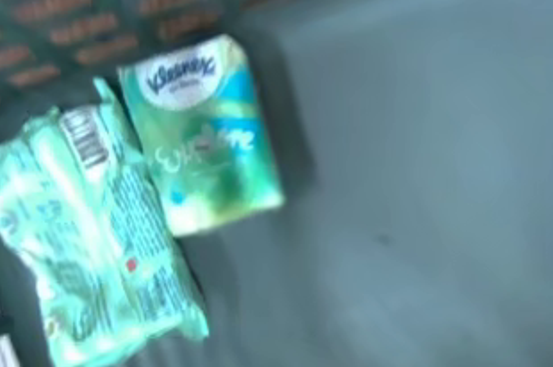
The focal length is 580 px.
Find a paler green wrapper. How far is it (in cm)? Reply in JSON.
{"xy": [57, 186], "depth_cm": 25.1}
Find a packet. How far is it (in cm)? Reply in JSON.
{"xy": [188, 89], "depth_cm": 23.8}
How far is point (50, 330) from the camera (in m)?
0.246
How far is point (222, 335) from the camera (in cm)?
28.2
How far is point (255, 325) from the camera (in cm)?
28.1
